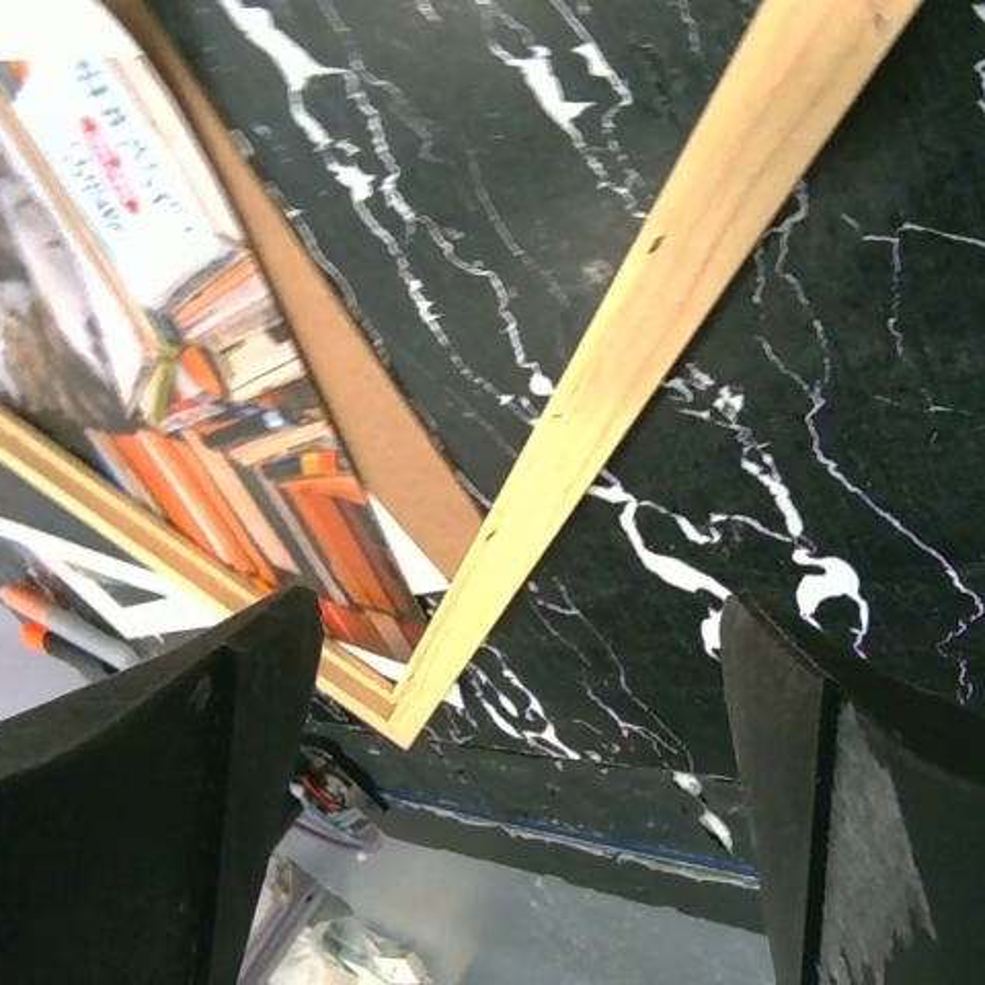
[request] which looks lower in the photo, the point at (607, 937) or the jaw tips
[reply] The point at (607, 937).
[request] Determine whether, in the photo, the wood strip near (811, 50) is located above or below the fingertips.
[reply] Above.
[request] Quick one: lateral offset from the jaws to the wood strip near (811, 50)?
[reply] Right: 49 mm.
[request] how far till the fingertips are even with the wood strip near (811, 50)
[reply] 63 mm.
